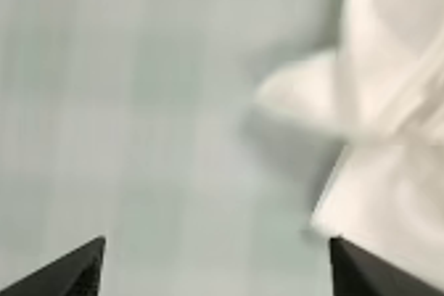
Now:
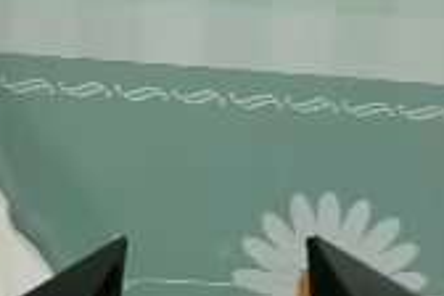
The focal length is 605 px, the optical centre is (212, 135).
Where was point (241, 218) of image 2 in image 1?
out of view
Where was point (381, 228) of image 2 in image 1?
out of view
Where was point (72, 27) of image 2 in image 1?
hidden
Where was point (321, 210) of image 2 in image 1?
out of view
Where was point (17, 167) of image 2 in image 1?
out of view
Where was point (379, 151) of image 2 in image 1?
out of view
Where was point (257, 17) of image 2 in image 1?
[298, 266]
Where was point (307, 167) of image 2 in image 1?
out of view
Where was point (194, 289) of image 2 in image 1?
out of view
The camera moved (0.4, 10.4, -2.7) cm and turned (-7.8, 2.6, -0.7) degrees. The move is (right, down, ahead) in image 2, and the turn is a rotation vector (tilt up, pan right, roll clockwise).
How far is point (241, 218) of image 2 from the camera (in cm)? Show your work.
Match in image 1: out of view, so can't triangulate
Estimated depth ≈ 38.7 cm
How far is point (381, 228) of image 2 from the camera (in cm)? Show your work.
Match in image 1: out of view, so can't triangulate
Estimated depth ≈ 39.0 cm
